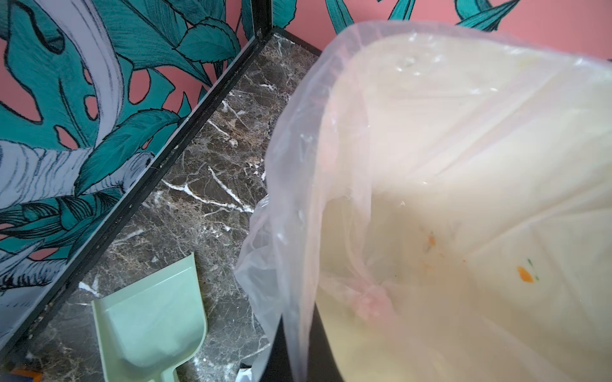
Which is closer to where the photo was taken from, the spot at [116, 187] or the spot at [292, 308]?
spot at [292, 308]
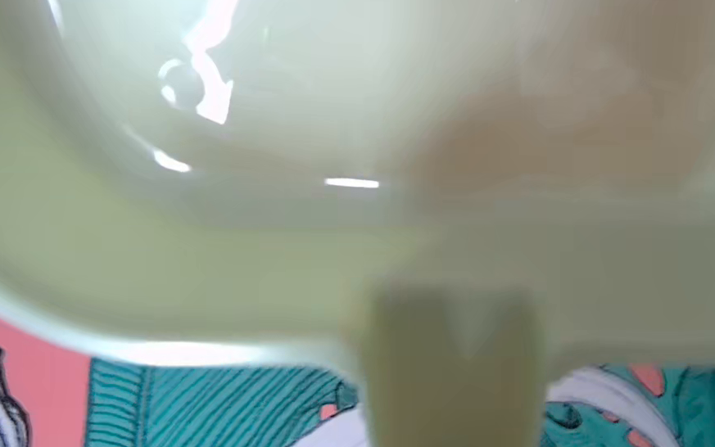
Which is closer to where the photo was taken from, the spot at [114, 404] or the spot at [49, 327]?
spot at [49, 327]
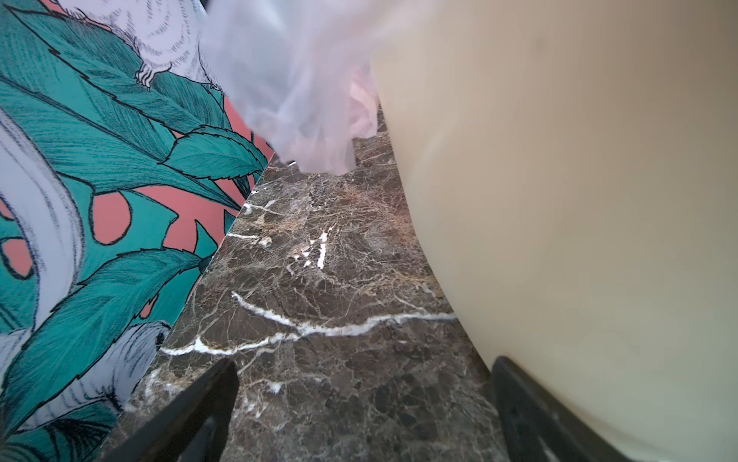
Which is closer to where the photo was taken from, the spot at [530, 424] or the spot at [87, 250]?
spot at [530, 424]
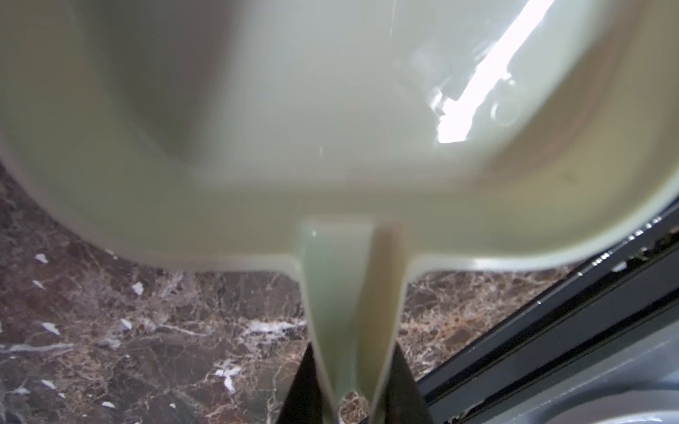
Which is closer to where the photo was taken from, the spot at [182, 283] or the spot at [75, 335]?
spot at [182, 283]
